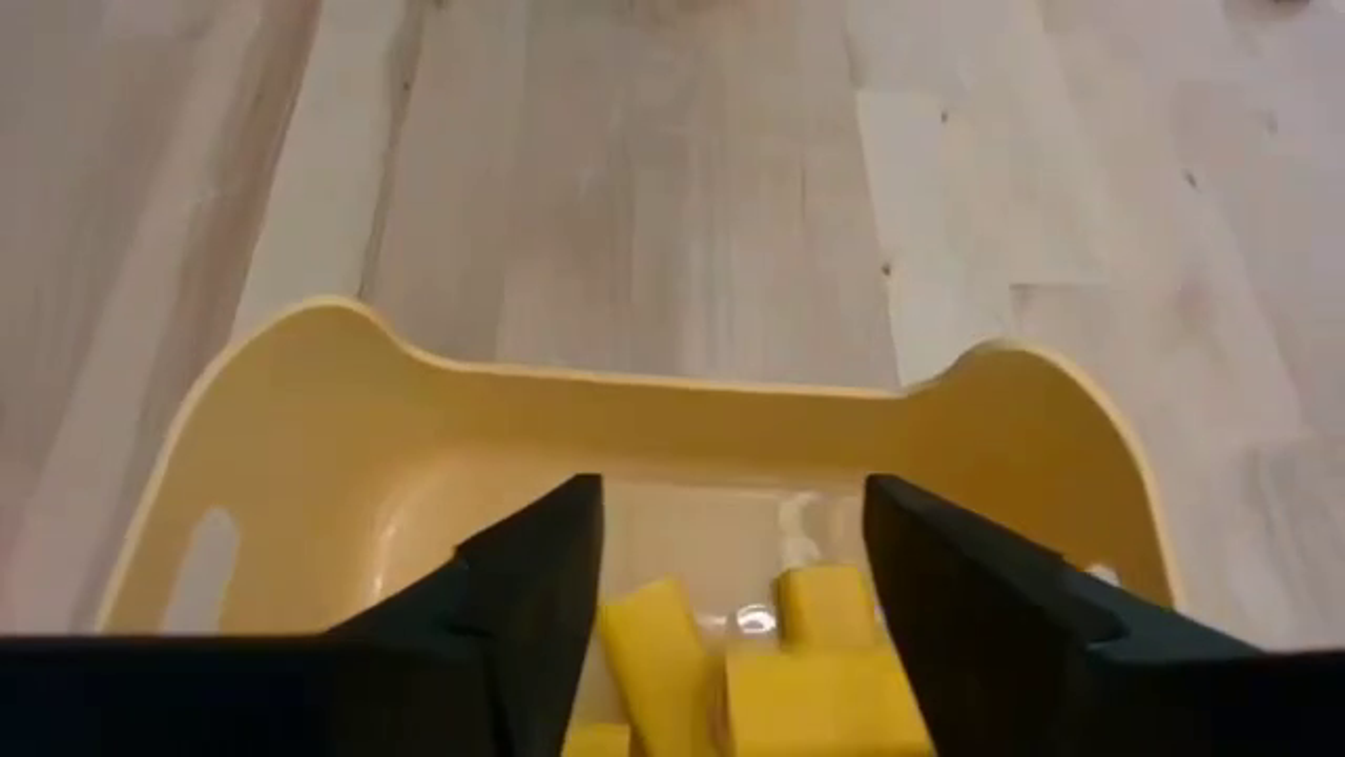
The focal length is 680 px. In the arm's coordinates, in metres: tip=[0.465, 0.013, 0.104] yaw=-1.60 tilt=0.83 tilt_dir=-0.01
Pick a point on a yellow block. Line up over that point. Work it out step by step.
Yellow block: pixel (660, 661)
Going straight down, the gripper lands at: (718, 599)
Gap right in the picture ~ -0.016 m
Gap up in the picture ~ -0.017 m
Picture right, in the arm's axes = (cos(yaw), sin(yaw)) = (cos(-1.60), sin(-1.60)) = (-0.029, -1.000)
Picture up, in the arm's axes = (-sin(yaw), cos(yaw)) = (1.000, -0.029)
Move = gap right * picture right + gap up * picture up = -0.016 * (-0.029, -1.000) + (-0.017) * (1.000, -0.029) = (-0.017, 0.016) m
Target = tip + move = (0.465, 0.013) + (-0.017, 0.016) = (0.448, 0.029) m
Distance to move = sqrt((-0.017)**2 + 0.016**2) = 0.023 m
Lined up already (within 0.02 m)? 0.023 >= 0.02, so no
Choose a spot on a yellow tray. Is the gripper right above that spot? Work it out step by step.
Yellow tray: pixel (358, 448)
Going straight down, the gripper lands at: (718, 599)
Gap right in the picture ~ -0.099 m
Gap up in the picture ~ 0.034 m
Picture right, in the arm's axes = (cos(yaw), sin(yaw)) = (cos(-1.60), sin(-1.60)) = (-0.029, -1.000)
Picture up, in the arm's axes = (-sin(yaw), cos(yaw)) = (1.000, -0.029)
Move = gap right * picture right + gap up * picture up = -0.099 * (-0.029, -1.000) + 0.034 * (1.000, -0.029) = (0.037, 0.098) m
Target = tip + move = (0.465, 0.013) + (0.037, 0.098) = (0.502, 0.111) m
Distance to move = sqrt(0.037**2 + 0.098**2) = 0.105 m
Lined up (within 0.02 m)? 0.105 >= 0.02, so no
